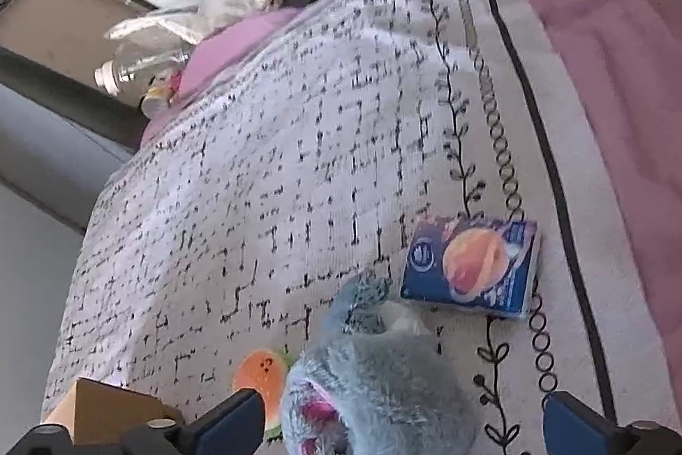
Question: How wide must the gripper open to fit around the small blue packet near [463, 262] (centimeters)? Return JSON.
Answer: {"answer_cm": 5.0}

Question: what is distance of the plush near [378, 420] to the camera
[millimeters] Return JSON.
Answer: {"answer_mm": 210}

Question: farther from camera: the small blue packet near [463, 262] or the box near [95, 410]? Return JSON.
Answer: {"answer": "box"}

